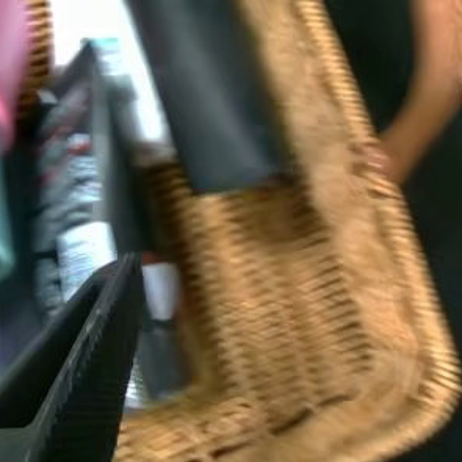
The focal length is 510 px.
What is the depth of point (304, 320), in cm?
23.7
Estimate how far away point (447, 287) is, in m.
0.26
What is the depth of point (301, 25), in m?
0.19
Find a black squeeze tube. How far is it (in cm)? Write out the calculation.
Location: (193, 32)
Edge pixels: (163, 102), (260, 70)
Apparent size = sqrt((260 - 163)**2 + (102 - 70)**2) = 102 px
True size ~ 3.7 cm
Distance from the camera = focal length * true size / apparent size = 510 * 3.7 / 102 = 18.5 cm
